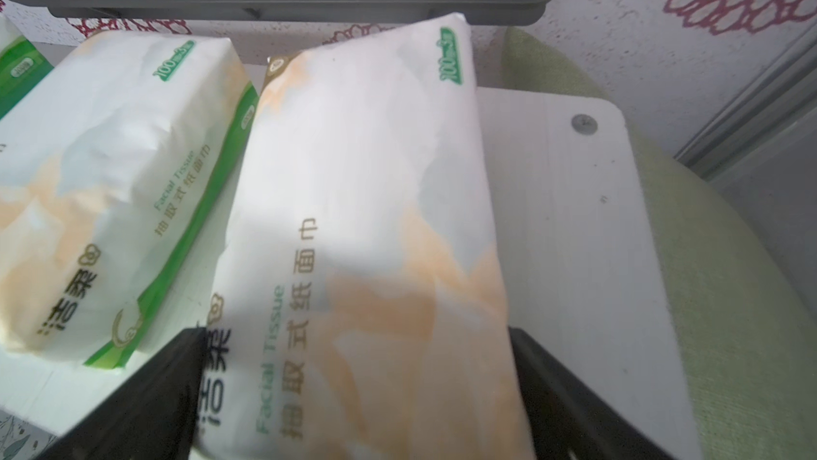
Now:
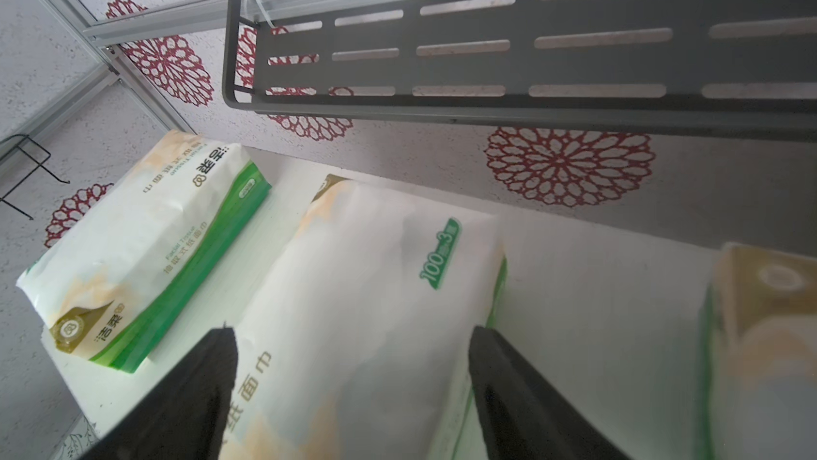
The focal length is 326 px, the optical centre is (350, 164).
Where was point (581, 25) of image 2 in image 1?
out of view
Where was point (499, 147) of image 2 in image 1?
hidden
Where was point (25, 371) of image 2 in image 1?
out of view
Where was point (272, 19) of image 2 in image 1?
out of view
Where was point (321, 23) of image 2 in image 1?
out of view
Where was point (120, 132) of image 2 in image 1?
out of view
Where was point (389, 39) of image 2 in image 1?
out of view
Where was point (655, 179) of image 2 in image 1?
hidden
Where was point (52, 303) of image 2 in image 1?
out of view
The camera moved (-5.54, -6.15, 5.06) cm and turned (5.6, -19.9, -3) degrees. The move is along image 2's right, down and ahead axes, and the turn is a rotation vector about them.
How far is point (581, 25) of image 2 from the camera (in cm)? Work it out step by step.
Match in image 1: out of view, so can't triangulate
Estimated depth ≈ 22.2 cm
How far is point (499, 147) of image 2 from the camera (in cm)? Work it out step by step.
Match in image 1: hidden, so can't triangulate
Estimated depth ≈ 42.3 cm
